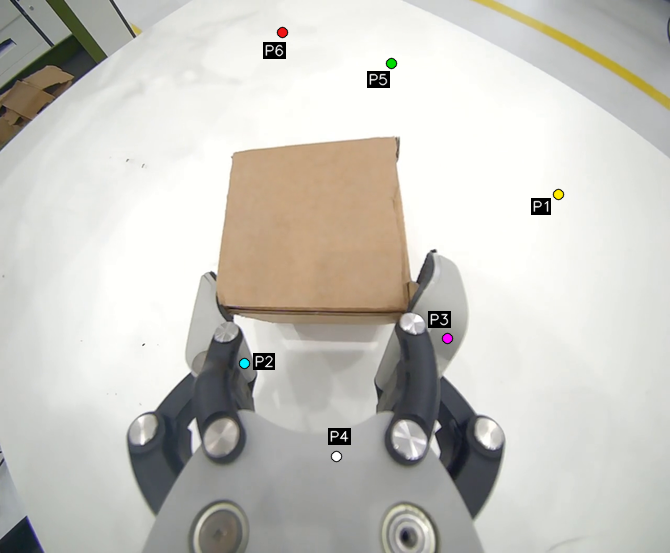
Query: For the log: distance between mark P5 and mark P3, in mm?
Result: 276 mm
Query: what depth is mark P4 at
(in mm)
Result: 54 mm
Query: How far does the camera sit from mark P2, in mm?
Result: 89 mm
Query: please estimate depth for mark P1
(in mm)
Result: 180 mm
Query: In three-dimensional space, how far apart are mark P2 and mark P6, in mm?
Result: 354 mm
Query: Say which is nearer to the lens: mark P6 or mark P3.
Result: mark P3
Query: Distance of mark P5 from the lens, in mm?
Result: 237 mm
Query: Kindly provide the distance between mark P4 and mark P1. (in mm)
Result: 239 mm
